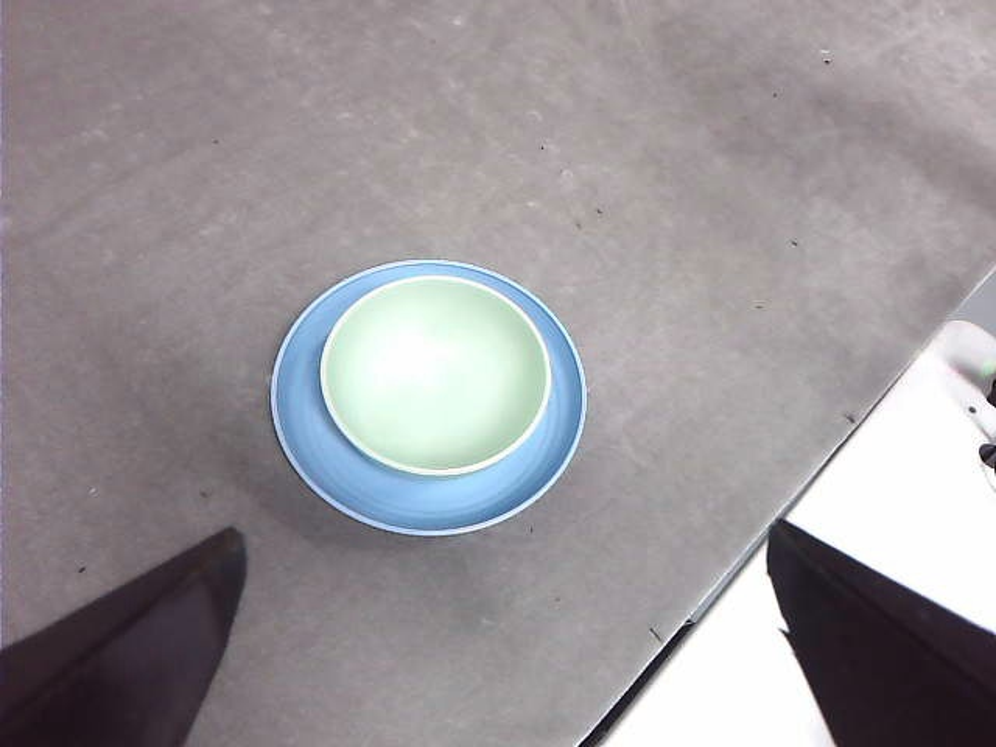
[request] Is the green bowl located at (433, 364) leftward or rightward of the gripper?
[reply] Left
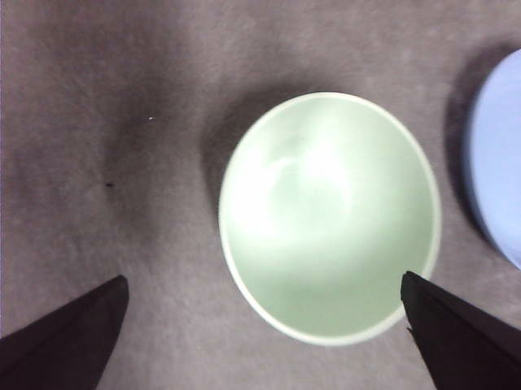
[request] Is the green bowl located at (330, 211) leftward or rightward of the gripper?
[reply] Right
